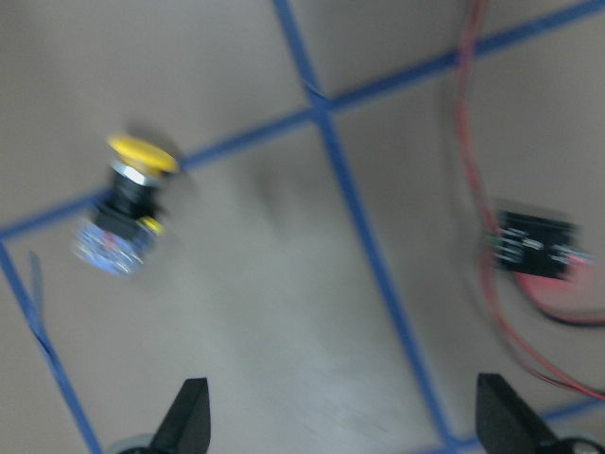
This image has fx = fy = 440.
farther object (the point at (72, 396) | the point at (484, 19)) ... point at (72, 396)
3D dist the point at (425, 28) to the point at (115, 292) (meters) ... 0.27
depth to the point at (493, 236) (meters) ... 0.28
the point at (264, 381) distance to camera (meters) ... 0.31
the point at (115, 292) depth from viewpoint (meters) ... 0.31
estimated depth of the point at (425, 28) (meters) ... 0.27
